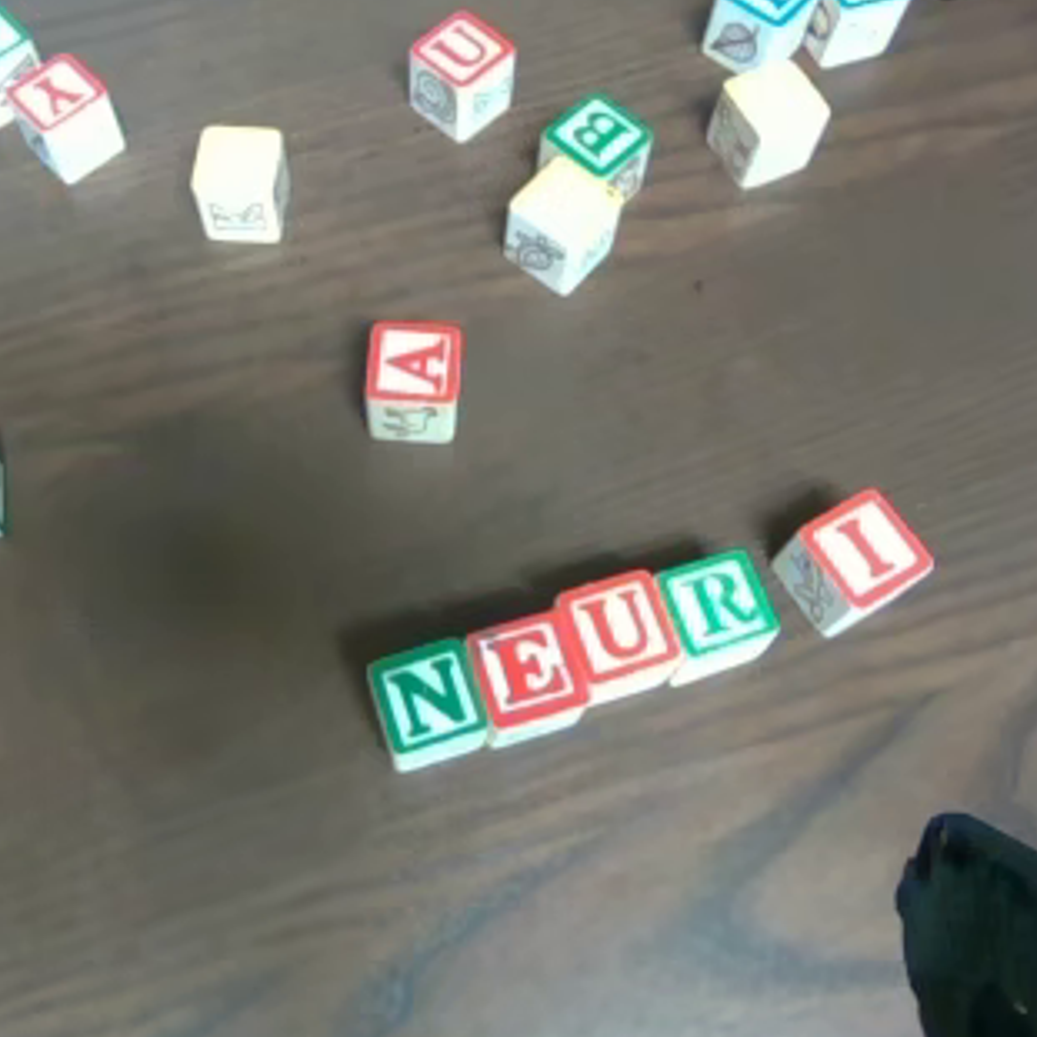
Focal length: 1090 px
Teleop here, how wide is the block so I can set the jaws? 0.032 metres
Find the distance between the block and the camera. 0.356 metres
